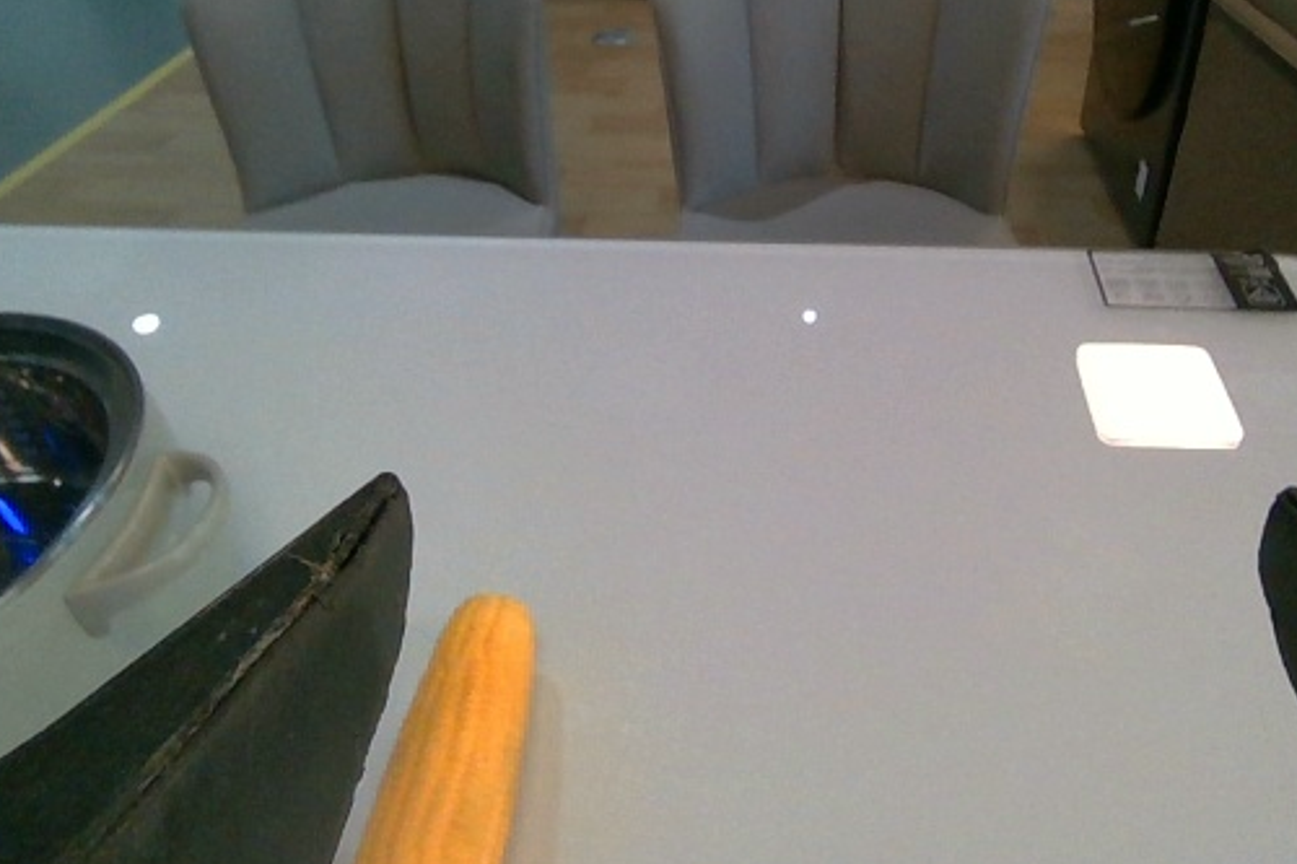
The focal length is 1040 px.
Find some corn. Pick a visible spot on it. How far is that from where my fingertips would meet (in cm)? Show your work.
Where the fingertips would meet: at (831, 519), depth ~ 10.0 cm
Corn: at (452, 758), depth ~ 38.4 cm
Forward = object depth - fingertip depth = 38.4 - 10.0 = 28.4 cm
Right of the fingertips ~ -11.9 cm
Down from the fingertips ~ 15.4 cm
Distance = sqrt(forward**2 + right**2 + down**2) = sqrt(28.4**2 + (-11.9)**2 + 15.4**2) = 34.4 cm
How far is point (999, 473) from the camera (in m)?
0.595
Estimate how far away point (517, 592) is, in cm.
51.1
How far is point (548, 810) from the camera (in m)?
0.411
